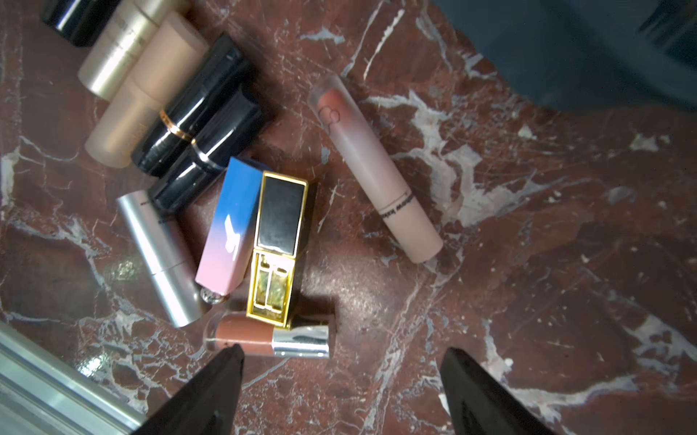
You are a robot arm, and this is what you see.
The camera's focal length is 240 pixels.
- camera to the brown-and-silver lipstick at pixel (x=264, y=335) distance pls
a) 0.269 metres
b) 0.137 metres
- b
- What depth does the camera see the gold square lipstick at pixel (x=278, y=248) at?
a) 0.123 metres
b) 0.078 metres
c) 0.049 metres
d) 0.031 metres
- a
- Less than 0.2 metres from the camera: is that where the spot at (x=625, y=174) is?
a) No
b) Yes
- b
- What's the depth to the spot at (x=622, y=417)?
a) 0.578 metres
b) 0.281 metres
c) 1.185 metres
d) 0.137 metres
- d
- Give me the depth of the spot at (x=189, y=106).
a) 0.074 metres
b) 0.119 metres
- b
- how far between the spot at (x=616, y=203) and the spot at (x=477, y=72)
a) 0.929 metres
b) 0.088 metres
c) 0.194 metres
d) 0.424 metres
- b
